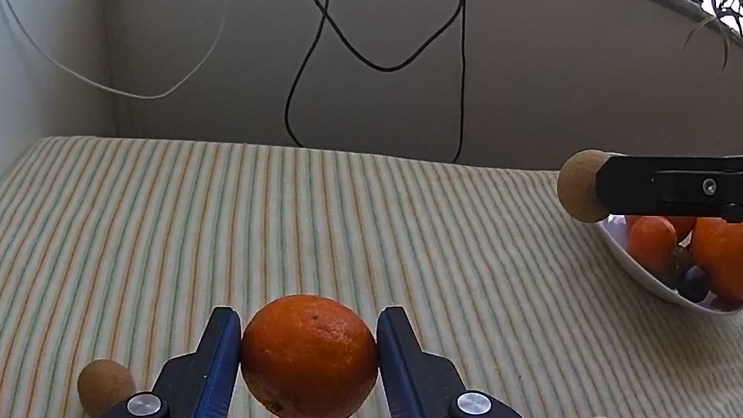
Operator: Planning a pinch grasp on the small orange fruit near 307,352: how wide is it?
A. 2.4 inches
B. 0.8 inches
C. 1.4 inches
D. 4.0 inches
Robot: C
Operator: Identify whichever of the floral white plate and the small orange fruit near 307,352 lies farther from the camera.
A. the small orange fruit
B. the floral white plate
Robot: B
